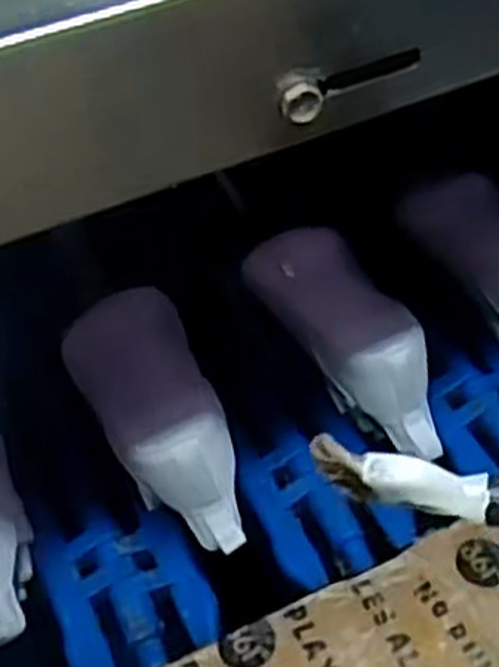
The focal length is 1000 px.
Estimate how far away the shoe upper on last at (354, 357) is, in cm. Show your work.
Endpoints: (278, 234), (441, 456)
Actual size ≈ 19.3 cm
Apparent size = √((441 − 278)² + (456 − 234)²) = 275 px
Distance from the camera = focal length × actual size / apparent size = 1000 × 19.3 / 275 = 70.2 cm
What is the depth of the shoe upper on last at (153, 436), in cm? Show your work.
Endpoints: (102, 300), (228, 553)
Actual size ≈ 19.1 cm
Apparent size = √((228 − 102)² + (553 − 300)²) = 283 px
Distance from the camera = focal length × actual size / apparent size = 1000 × 19.1 / 283 = 67.5 cm
